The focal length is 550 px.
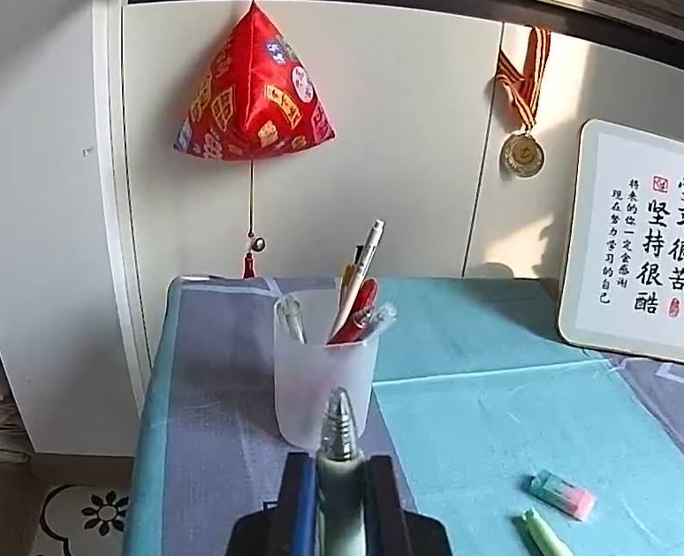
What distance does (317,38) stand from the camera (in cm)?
67.4

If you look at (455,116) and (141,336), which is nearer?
(455,116)

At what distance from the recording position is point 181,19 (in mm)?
636

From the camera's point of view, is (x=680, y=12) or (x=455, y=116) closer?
(x=455, y=116)

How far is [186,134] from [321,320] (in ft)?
1.313

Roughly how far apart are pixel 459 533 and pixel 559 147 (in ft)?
2.152

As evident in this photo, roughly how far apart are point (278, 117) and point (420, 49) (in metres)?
0.248

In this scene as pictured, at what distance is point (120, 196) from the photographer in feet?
2.413

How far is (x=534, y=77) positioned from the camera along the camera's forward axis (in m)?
0.722

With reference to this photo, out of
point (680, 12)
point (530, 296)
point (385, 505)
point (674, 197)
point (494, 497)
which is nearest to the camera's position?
point (385, 505)

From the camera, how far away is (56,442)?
2.851ft

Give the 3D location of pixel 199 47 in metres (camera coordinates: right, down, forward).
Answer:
(-0.187, -0.308, 0.656)

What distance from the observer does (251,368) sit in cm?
45.4

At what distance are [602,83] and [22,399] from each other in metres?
1.094

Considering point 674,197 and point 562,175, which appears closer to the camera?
point 674,197

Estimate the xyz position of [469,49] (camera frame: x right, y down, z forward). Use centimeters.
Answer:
(17.7, -32.4, 70.3)

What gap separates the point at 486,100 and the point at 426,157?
0.124 m

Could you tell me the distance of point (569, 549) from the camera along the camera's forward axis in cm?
29.3

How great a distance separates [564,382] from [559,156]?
0.461m

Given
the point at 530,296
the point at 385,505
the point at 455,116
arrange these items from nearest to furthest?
the point at 385,505, the point at 530,296, the point at 455,116

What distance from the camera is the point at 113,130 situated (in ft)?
2.264

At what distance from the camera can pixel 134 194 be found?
0.743 meters

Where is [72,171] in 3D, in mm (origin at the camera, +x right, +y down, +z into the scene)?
(-357, -148, 650)
